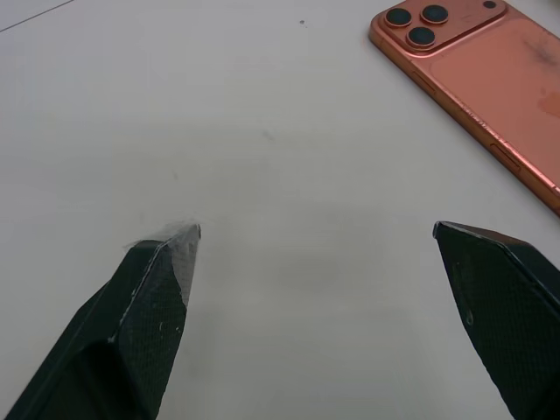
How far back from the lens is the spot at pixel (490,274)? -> 0.074 m
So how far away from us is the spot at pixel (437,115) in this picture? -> 0.178 m
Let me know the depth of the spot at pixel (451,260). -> 0.093 m
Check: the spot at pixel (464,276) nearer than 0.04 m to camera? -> No
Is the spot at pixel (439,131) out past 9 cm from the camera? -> Yes
